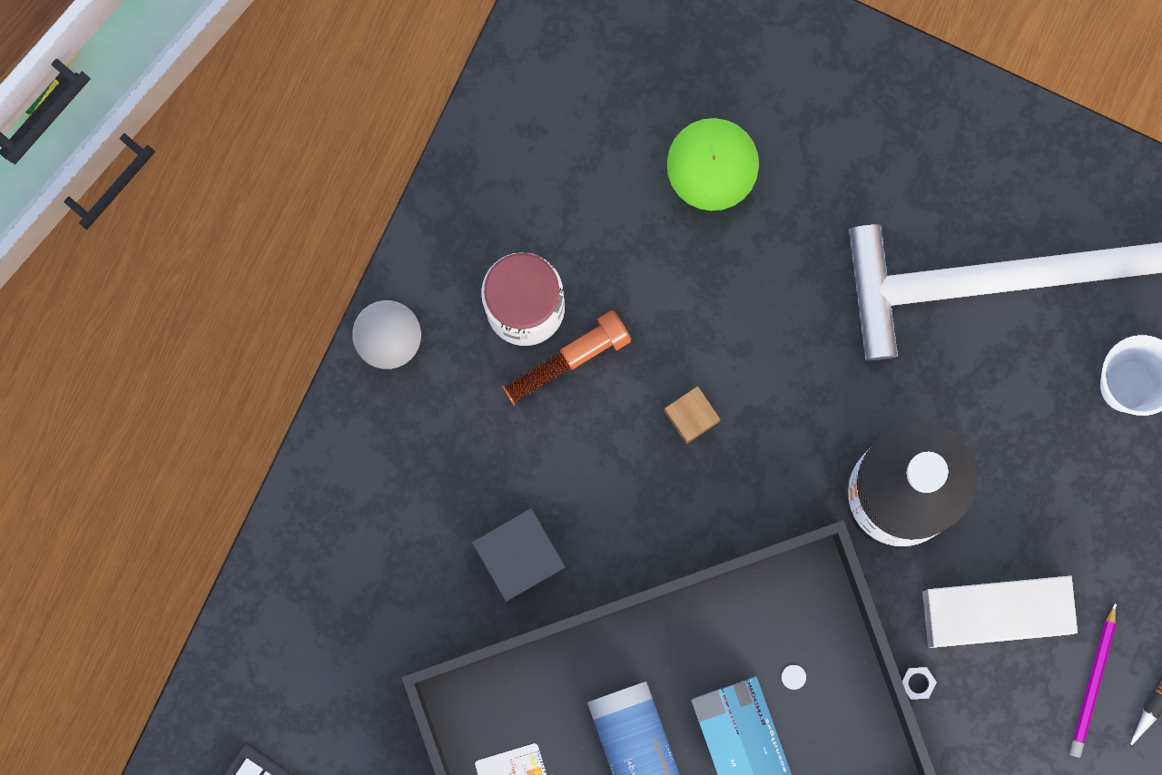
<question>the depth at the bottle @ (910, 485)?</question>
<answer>Approx. 9.6 feet</answer>
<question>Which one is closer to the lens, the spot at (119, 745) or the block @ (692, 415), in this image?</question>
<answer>The block @ (692, 415)</answer>
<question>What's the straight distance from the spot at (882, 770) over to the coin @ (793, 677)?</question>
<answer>Approx. 0.3 feet</answer>
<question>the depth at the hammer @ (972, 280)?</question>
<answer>Approx. 10.6 feet</answer>
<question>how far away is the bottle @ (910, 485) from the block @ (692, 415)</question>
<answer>Approx. 1.0 feet</answer>
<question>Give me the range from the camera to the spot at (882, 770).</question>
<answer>Approx. 10.5 feet</answer>
